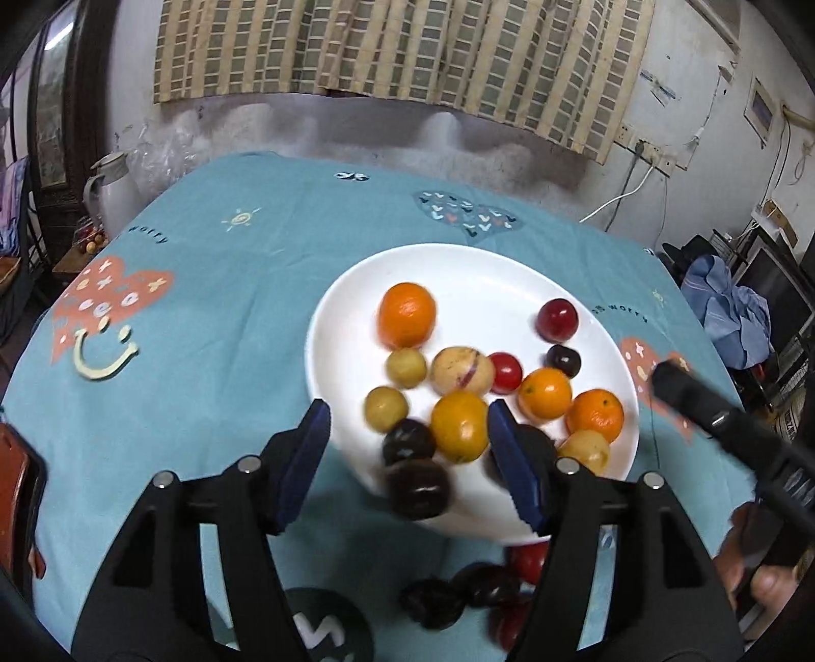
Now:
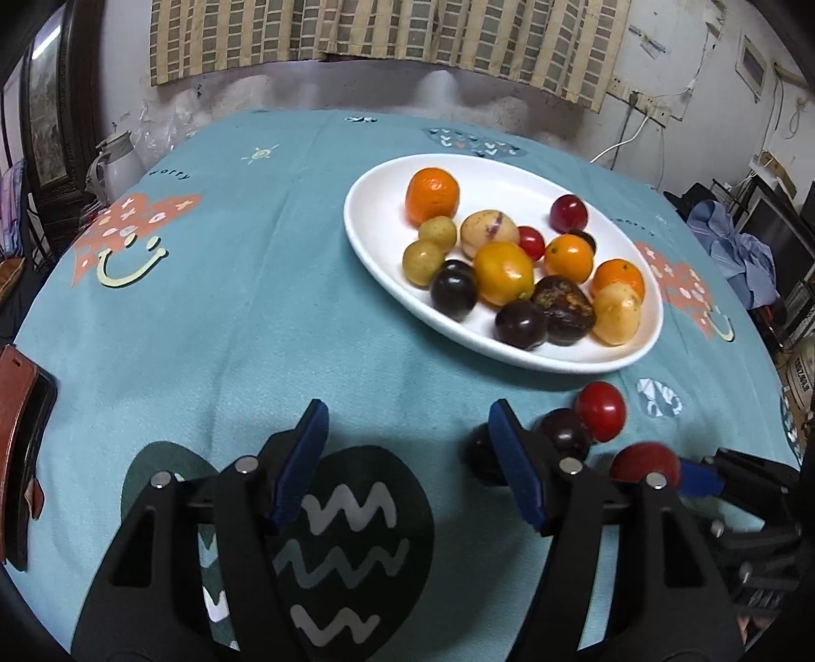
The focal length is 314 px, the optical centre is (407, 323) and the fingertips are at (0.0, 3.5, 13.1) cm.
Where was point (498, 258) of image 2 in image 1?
[461, 419]
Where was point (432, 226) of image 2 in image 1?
[400, 362]
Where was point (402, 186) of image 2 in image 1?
[376, 297]
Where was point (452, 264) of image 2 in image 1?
[406, 428]
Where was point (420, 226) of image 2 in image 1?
[390, 353]
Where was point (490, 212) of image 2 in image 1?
[466, 354]
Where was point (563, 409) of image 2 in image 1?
[498, 566]
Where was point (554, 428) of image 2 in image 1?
[485, 587]
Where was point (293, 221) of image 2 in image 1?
[259, 330]
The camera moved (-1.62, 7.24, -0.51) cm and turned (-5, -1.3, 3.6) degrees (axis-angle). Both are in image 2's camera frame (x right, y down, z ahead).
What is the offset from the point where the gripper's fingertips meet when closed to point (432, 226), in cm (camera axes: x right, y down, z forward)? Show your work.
Match in image 1: (400, 362)
Lens distortion: small
Without the rotation = (400, 362) rotated by (5, 1.3, -3.6) degrees = (409, 335)
Disparity in y = 335 − 226 = 109 px
Pixels from centre = 335 − 323 = 12 px
Depth = (focal length × move down − pixels from centre × move ahead) / disparity = (314 × 7.24 − 12 × (-0.51)) / 109 = (2273.36 − (-6.12)) / 109 = 2279.48 / 109 = 20.9 cm
Right of the camera = (x − centre x) × depth / focal length = (432 − 407) × 20.9 / 314 = 1.7 cm
Down from the camera = (y − centre y) × depth / focal length = (226 − 323) × 20.9 / 314 = -6.5 cm
From the fingertips = (right, down, depth) − fingertips = (1.7, -6.5, 20.9) − (0.0, 3.5, 13.1) = (1.7, -10.0, 7.8) cm
Would the fingertips close on that exact spot? no
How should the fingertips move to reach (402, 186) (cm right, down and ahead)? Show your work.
Match in image 1: (376, 297)
Lens distortion: too large to triangulate
Depth ≈ 25.3 cm
Right of the camera ≈ -0.4 cm
Down from the camera ≈ -11.8 cm
From the fingertips = (right, down, depth) − fingertips = (-0.4, -11.8, 25.3) − (0.0, 3.5, 13.1) = (-0.4, -15.3, 12.2) cm
Would the fingertips close on that exact spot? no
